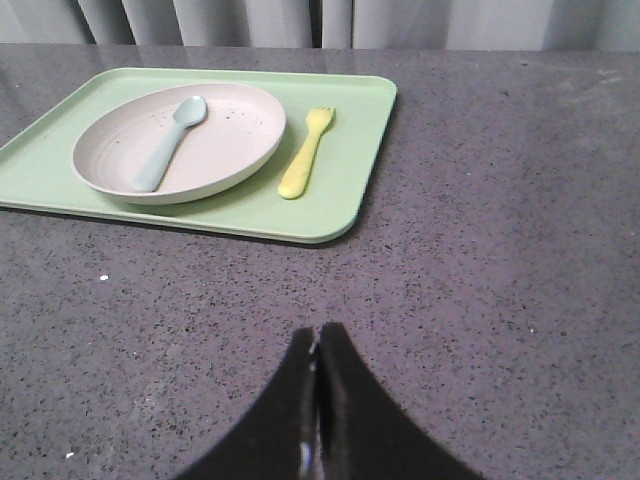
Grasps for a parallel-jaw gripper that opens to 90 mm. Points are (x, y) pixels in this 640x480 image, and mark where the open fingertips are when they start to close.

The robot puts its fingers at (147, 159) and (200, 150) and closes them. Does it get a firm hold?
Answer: Yes

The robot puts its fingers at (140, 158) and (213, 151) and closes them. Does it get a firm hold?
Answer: Yes

